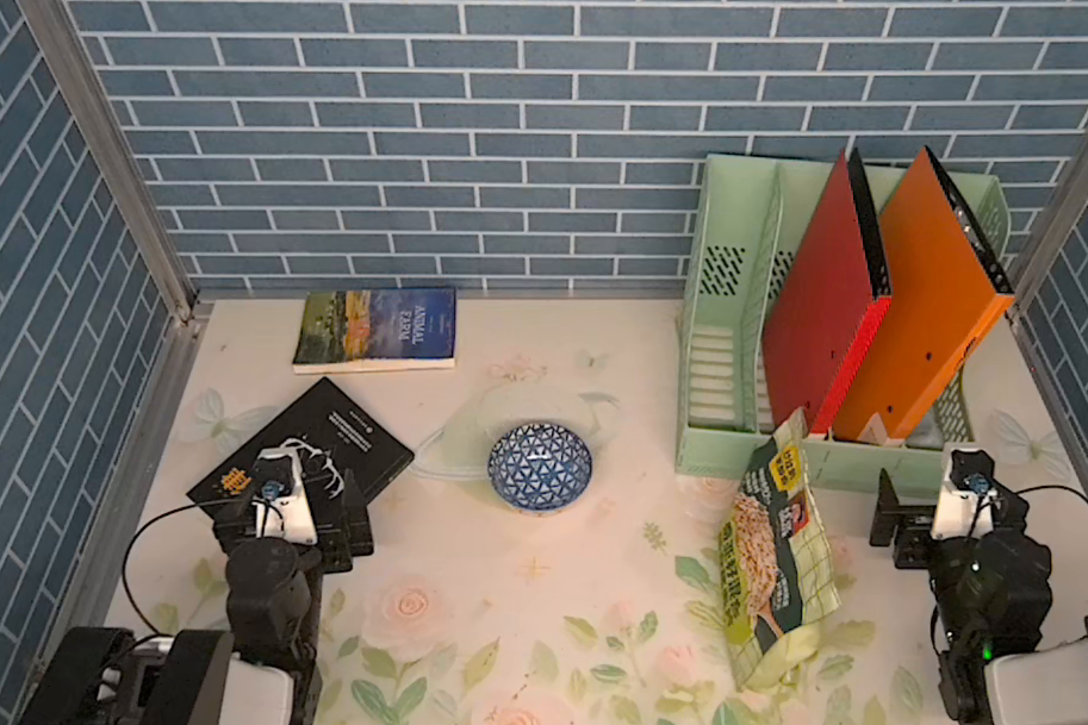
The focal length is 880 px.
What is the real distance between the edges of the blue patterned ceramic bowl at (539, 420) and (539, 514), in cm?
10.9
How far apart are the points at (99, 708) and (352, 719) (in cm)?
37.9
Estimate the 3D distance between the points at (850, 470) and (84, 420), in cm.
89.6
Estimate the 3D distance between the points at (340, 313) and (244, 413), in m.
0.188
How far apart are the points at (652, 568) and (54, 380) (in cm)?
69.3
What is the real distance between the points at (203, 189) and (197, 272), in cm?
15.2
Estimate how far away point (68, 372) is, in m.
0.991
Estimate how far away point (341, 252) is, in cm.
121.9
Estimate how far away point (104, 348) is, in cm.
106.8
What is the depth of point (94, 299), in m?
1.058
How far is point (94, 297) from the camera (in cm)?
105.9
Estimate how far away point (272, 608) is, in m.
0.680
